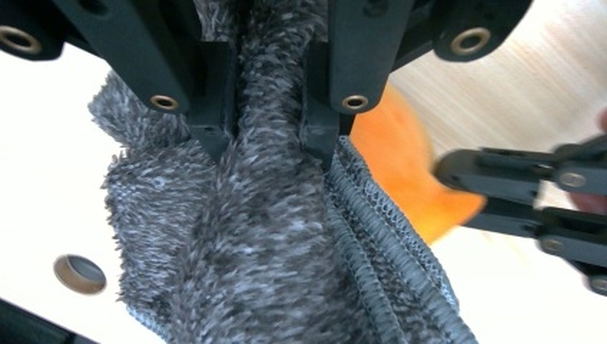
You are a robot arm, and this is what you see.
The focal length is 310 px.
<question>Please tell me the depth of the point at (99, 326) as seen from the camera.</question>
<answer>approximately 13.0 inches</answer>
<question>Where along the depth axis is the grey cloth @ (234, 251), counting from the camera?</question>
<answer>approximately 2.8 inches</answer>
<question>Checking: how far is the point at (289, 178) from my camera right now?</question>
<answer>approximately 3.0 inches</answer>
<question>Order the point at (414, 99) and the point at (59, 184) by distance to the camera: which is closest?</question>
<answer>the point at (414, 99)</answer>
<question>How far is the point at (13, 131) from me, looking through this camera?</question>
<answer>approximately 9.3 inches</answer>
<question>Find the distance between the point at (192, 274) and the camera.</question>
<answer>approximately 3.0 inches</answer>
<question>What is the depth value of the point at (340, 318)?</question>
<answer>approximately 2.8 inches</answer>
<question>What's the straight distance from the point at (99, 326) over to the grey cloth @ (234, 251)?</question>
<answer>approximately 14.1 inches</answer>
